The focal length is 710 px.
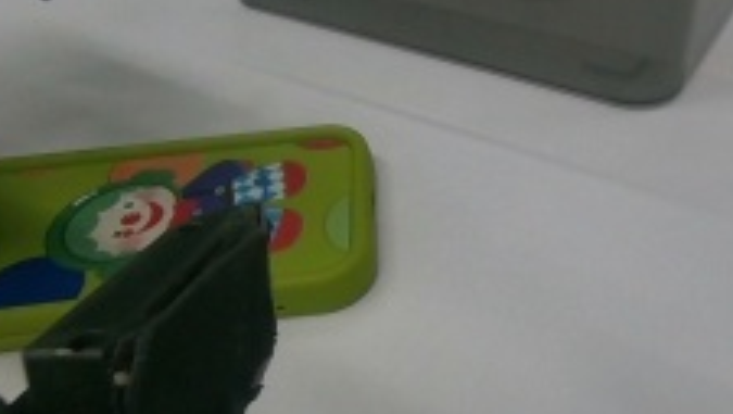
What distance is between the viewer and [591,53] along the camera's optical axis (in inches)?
9.85

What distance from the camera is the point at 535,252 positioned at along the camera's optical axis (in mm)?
210

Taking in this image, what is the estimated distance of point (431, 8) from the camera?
0.931 ft

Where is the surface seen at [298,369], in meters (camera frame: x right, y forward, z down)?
(-0.017, 0.192, 0.043)

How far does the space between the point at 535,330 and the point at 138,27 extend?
10.08 inches

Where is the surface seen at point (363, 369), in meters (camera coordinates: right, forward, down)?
(0.000, 0.189, 0.043)

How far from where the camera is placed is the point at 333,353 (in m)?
0.194

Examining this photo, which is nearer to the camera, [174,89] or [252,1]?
[174,89]

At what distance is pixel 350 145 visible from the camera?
242 mm

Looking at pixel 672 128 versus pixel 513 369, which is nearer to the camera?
pixel 513 369

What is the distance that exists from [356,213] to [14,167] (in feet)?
0.402

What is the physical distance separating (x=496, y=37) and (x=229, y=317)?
217 millimetres

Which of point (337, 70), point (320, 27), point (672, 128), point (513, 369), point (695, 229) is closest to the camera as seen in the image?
point (513, 369)

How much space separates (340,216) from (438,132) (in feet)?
0.207

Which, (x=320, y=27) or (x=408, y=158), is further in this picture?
(x=320, y=27)

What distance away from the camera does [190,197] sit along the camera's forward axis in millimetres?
235

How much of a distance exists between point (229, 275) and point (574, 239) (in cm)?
15.2

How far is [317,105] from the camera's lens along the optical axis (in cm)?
28.5

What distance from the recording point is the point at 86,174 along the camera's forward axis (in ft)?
0.827

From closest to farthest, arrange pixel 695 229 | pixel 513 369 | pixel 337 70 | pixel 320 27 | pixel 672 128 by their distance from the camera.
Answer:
pixel 513 369 < pixel 695 229 < pixel 672 128 < pixel 337 70 < pixel 320 27

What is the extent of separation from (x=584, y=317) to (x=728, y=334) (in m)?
0.038

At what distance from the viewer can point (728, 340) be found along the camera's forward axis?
0.175 metres

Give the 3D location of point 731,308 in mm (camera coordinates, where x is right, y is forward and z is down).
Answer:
(101, 182, 28)
